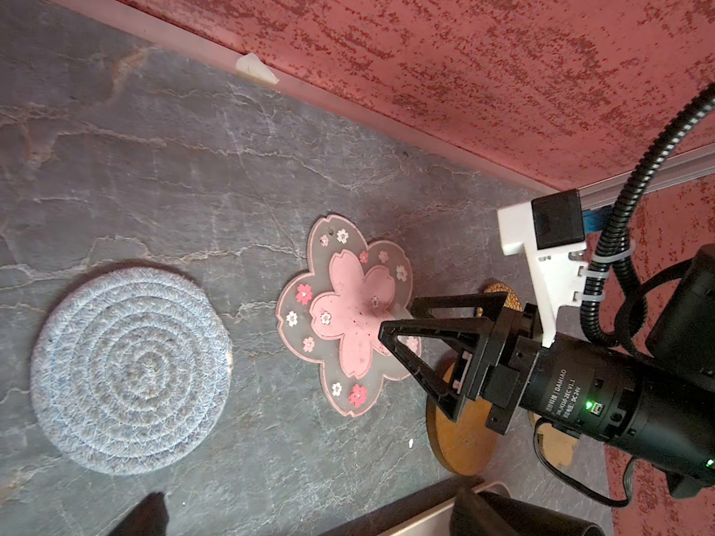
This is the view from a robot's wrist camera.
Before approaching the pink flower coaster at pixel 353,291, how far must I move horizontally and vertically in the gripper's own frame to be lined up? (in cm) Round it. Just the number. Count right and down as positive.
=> 4, 4
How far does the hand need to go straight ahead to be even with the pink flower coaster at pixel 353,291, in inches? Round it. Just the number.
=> 8
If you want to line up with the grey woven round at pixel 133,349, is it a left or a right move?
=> left
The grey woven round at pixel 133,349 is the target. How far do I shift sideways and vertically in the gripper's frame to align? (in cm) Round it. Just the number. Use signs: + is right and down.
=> -10, 2
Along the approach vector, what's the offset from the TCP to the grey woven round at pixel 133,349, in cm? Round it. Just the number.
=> 11
